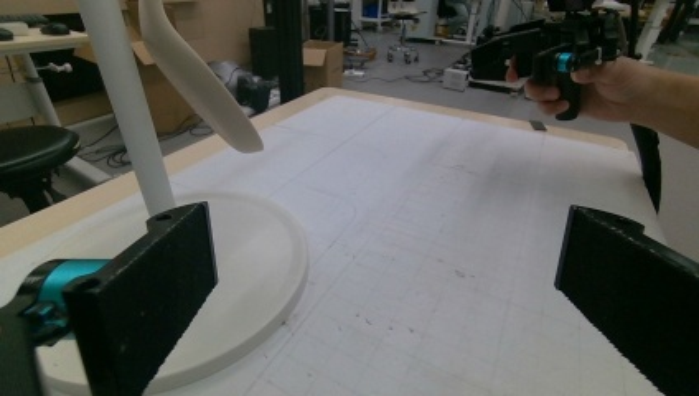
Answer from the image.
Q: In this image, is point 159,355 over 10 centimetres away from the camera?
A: No.
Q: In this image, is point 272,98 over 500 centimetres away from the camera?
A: No.
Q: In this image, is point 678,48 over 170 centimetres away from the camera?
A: Yes.
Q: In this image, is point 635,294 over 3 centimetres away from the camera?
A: Yes.
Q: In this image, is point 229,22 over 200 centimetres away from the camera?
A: Yes.
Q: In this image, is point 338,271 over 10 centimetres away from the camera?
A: Yes.
